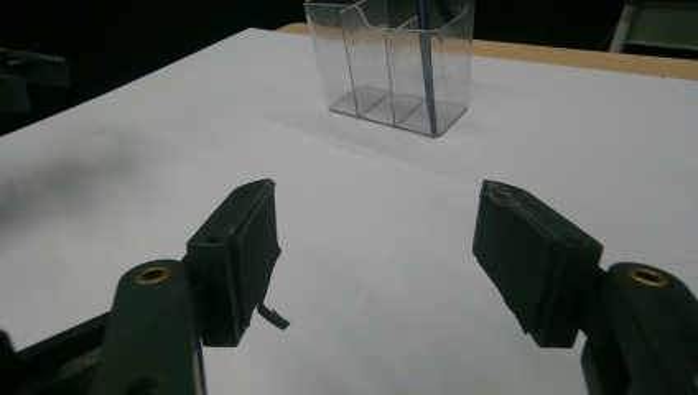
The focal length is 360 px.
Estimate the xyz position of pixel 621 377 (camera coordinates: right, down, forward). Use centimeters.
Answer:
(4.7, 3.1, 6.1)

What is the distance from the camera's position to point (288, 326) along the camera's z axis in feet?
0.630

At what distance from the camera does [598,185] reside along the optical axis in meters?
0.229

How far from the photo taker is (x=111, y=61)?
2.744ft

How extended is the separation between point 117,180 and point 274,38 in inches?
14.19

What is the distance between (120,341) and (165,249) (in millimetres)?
222

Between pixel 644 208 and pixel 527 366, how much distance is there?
12.8 cm

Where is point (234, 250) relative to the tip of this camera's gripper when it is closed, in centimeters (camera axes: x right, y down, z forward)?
(-3.2, 0.4, -3.9)

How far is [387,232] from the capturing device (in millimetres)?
230

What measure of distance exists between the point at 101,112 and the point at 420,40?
43.2 cm

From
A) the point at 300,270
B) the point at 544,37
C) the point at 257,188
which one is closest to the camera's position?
the point at 257,188

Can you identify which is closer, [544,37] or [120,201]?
[120,201]

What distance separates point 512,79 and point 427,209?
198 millimetres

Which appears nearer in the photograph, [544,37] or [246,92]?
[246,92]

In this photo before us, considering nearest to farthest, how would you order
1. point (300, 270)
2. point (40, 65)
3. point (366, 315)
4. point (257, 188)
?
point (257, 188)
point (366, 315)
point (300, 270)
point (40, 65)

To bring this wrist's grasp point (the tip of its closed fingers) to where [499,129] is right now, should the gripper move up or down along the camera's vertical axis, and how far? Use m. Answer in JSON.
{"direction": "up", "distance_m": 0.062}

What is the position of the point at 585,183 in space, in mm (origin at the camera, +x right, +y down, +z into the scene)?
(155, -9, 233)

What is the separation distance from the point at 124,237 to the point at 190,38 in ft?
2.852

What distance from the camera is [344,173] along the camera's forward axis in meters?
0.283

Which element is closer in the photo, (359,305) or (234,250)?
(234,250)

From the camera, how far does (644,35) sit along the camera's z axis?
4.224 ft

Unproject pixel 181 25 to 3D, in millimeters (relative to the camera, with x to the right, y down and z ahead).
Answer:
(-439, -453, 937)

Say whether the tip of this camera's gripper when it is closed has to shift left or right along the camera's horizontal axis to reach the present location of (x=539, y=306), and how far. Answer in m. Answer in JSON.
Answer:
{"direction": "right", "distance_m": 0.031}

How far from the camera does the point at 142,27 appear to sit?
86.8 centimetres

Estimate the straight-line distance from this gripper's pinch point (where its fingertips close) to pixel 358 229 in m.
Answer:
0.126

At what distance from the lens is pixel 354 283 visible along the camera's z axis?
20.6 cm

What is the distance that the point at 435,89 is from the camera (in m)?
0.265
